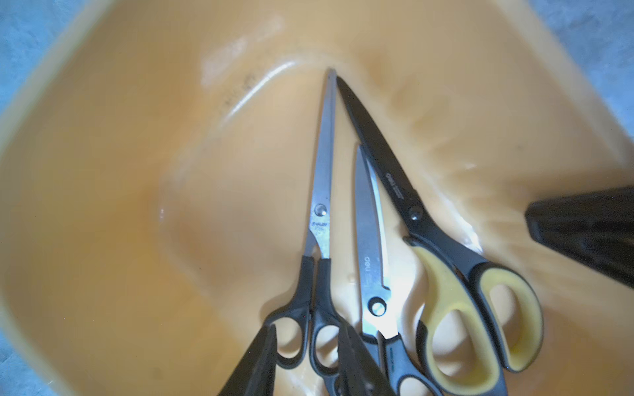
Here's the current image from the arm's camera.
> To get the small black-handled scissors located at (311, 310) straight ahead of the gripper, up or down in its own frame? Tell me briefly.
Shift down.
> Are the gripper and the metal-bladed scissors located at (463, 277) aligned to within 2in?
nope
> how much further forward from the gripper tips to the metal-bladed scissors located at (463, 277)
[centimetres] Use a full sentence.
Along the gripper's pointing direction, the metal-bladed scissors located at (463, 277) lies ahead of the fingertips by 2.9cm.
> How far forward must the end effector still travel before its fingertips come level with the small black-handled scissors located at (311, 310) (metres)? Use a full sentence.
Depth-wise, along the approach, the small black-handled scissors located at (311, 310) lies in front of the fingers by 0.028m.
